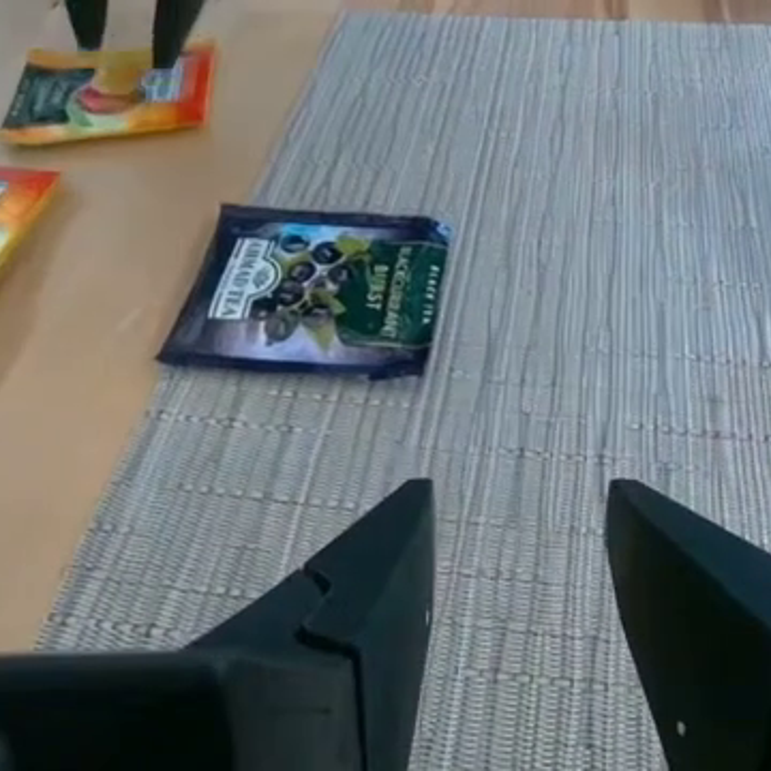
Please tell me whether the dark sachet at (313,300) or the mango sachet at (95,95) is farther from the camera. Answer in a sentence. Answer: Between the dark sachet at (313,300) and the mango sachet at (95,95), the one lying at greater depth is the mango sachet.
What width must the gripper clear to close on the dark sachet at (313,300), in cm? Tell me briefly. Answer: In reality, the dark sachet at (313,300) is 7.5 centimetres wide.
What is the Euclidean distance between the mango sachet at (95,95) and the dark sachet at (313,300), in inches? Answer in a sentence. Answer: Going straight from the mango sachet at (95,95) to the dark sachet at (313,300) covers 5.8 inches.
